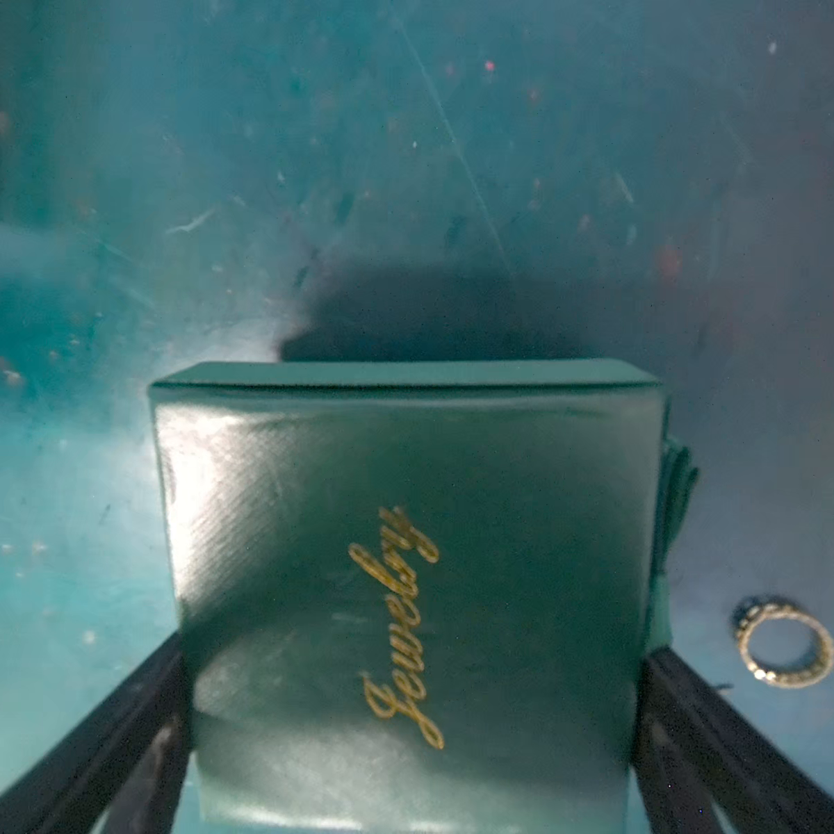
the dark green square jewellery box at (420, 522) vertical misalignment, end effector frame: up: 3.6 centimeters
